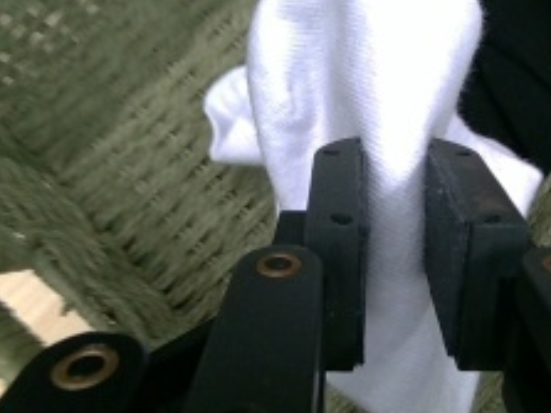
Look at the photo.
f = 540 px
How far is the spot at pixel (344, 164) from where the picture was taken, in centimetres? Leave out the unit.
10.4
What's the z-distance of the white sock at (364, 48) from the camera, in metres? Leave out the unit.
0.121
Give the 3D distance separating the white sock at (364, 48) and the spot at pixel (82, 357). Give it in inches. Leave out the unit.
3.5
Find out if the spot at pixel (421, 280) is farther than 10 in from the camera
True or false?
false
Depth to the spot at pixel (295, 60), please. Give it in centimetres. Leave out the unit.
14.1
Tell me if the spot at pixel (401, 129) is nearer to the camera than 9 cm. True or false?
false
